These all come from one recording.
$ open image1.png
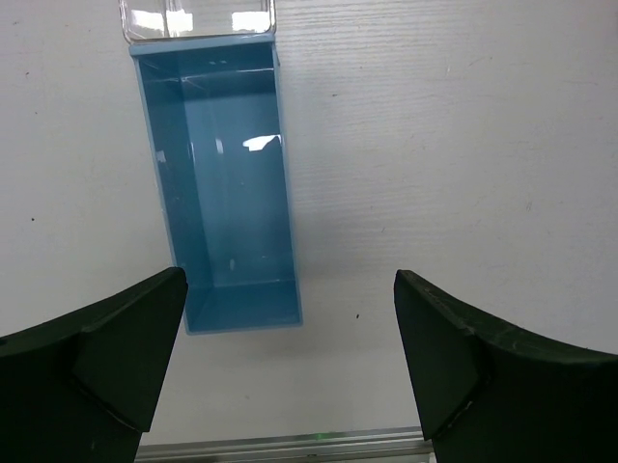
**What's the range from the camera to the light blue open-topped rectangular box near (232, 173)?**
280 mm

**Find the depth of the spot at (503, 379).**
69 mm

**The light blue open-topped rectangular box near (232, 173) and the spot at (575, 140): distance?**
256 mm

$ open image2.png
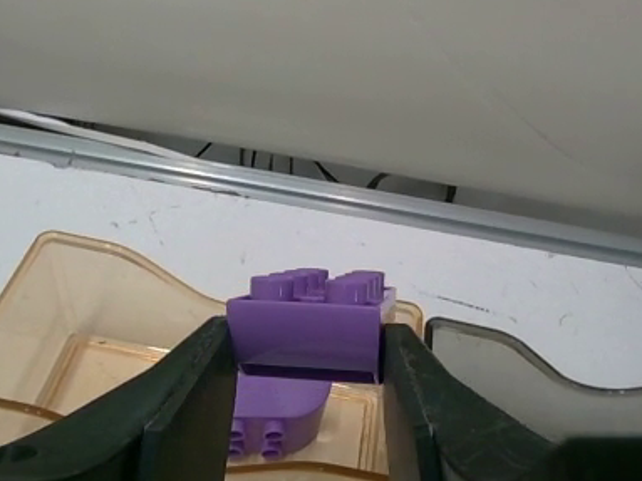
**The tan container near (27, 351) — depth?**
264 mm

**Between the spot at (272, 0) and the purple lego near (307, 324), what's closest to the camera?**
The purple lego near (307, 324)

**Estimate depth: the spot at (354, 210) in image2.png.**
436 mm

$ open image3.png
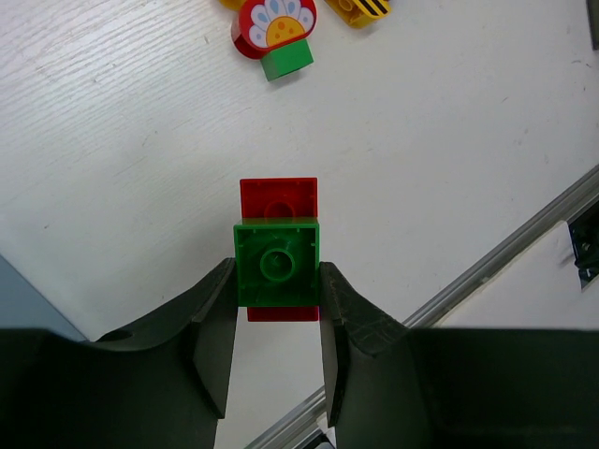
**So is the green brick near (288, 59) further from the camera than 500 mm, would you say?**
No

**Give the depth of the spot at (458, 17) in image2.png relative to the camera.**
408 mm

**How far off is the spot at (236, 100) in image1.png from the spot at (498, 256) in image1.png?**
236 mm

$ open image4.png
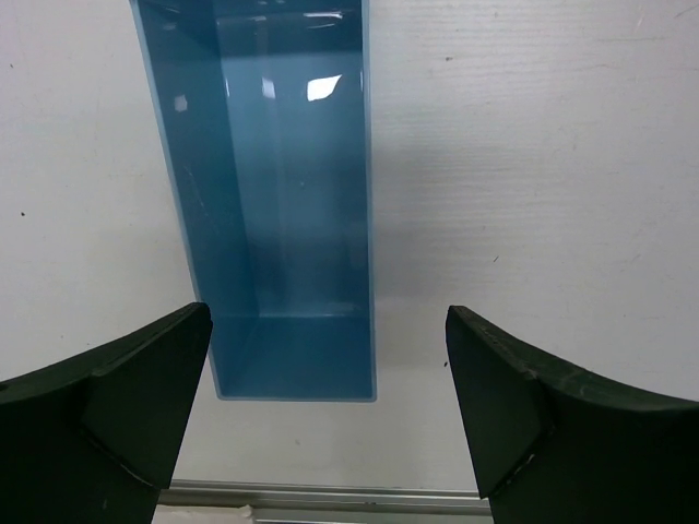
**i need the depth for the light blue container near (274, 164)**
220 mm

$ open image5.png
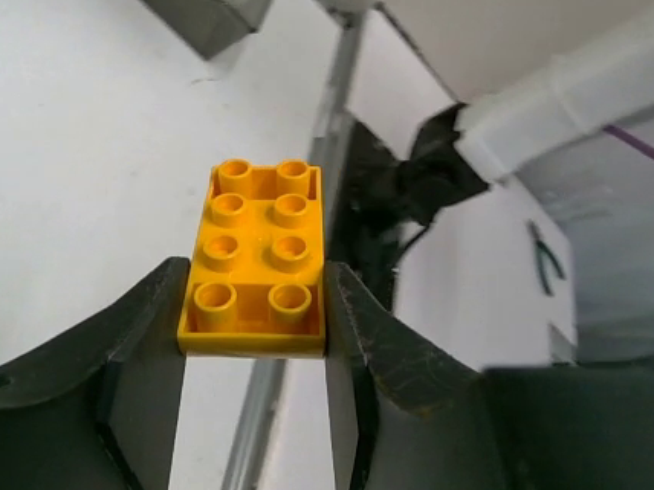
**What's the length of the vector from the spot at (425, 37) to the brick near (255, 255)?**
741 mm

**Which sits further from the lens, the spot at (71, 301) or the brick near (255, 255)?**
The spot at (71, 301)

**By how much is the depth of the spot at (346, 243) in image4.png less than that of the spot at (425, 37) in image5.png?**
576 mm

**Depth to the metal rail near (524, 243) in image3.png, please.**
469 mm

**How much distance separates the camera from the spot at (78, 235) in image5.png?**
389 mm

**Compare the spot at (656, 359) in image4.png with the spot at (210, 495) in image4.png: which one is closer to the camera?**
The spot at (656, 359) in image4.png

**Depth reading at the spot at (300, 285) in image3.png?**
145 mm

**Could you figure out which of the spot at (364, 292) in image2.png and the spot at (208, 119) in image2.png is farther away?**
The spot at (208, 119) in image2.png

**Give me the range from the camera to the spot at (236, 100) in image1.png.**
266 mm

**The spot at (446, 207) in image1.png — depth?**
292 mm

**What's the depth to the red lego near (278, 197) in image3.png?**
153 mm

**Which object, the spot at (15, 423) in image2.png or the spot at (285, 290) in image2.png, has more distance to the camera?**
The spot at (15, 423) in image2.png

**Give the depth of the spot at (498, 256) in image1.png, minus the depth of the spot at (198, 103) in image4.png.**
127 mm

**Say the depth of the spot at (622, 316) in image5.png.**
2568 mm

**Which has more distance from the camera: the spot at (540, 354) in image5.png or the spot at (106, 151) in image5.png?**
The spot at (540, 354) in image5.png

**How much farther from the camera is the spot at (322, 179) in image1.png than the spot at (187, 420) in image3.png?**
207 mm

